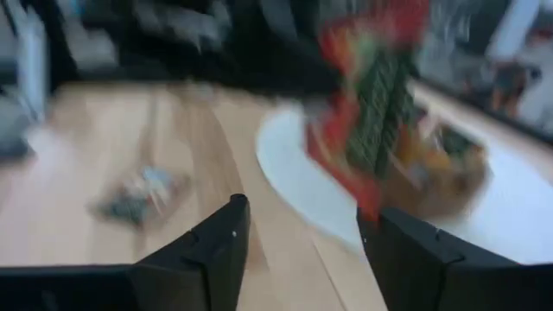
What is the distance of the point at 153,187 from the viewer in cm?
27.2

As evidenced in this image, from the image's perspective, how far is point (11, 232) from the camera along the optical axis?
0.219m

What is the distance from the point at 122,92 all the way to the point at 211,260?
48.4 centimetres

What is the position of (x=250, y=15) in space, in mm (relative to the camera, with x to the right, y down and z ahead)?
(-14, -73, 144)

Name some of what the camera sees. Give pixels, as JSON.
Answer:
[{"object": "blurred sachet", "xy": [371, 113]}]

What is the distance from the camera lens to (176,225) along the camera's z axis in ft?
0.792

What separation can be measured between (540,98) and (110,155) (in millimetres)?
3924

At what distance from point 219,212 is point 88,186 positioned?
0.247 m

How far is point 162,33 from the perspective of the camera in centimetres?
15.5

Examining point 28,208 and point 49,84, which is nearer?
point 28,208

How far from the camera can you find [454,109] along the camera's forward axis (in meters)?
0.546

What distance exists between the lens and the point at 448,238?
2.73 inches

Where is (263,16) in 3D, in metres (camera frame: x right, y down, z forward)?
(-0.007, -0.071, 0.141)

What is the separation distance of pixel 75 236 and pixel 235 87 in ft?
0.594

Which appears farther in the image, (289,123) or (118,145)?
(289,123)

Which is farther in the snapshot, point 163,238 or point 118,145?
point 118,145

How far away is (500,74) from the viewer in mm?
2261

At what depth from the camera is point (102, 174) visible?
28.7 cm
